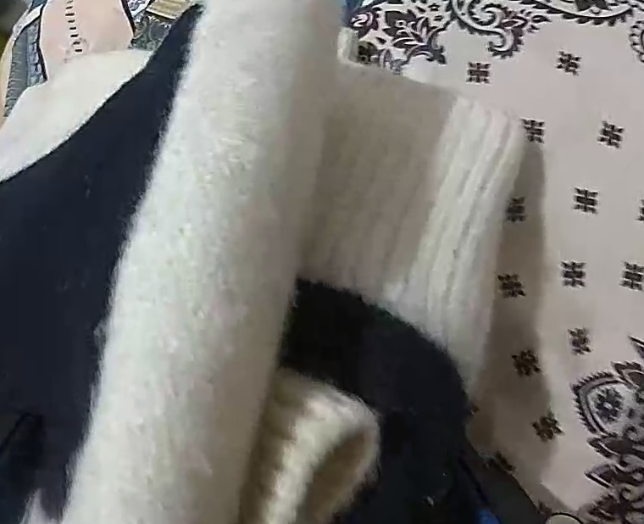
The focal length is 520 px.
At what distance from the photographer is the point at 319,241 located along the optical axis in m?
0.098

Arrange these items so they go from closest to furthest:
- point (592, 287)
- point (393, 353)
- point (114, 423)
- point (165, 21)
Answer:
point (114, 423) < point (393, 353) < point (592, 287) < point (165, 21)

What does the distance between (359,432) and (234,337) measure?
2.6cm

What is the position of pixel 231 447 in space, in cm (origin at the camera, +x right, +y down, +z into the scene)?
(-1.3, 2.8, 7.4)

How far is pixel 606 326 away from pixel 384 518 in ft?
0.241

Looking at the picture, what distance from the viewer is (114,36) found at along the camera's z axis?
17.69 inches

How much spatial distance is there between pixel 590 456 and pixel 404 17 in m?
0.130

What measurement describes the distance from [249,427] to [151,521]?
0.021 m

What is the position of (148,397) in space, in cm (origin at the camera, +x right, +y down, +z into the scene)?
(-2.5, 2.0, 7.1)

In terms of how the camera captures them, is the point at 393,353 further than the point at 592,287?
No

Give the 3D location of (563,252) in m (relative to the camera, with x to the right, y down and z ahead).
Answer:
(0.061, -0.003, 0.122)

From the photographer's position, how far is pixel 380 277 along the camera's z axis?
9.9 centimetres

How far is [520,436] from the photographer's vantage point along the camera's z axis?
11.3 cm

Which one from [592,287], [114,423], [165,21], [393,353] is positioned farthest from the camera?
[165,21]

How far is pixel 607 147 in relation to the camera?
0.121 metres

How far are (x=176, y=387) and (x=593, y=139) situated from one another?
117mm

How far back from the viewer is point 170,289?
75 mm

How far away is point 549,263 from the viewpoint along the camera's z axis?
0.122 m

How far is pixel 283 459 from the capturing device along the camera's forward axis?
78 millimetres

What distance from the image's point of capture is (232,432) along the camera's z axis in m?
0.074

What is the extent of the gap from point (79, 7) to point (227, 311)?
1.841 feet

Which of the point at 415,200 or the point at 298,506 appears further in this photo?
the point at 415,200

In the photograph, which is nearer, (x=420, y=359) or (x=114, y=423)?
(x=114, y=423)
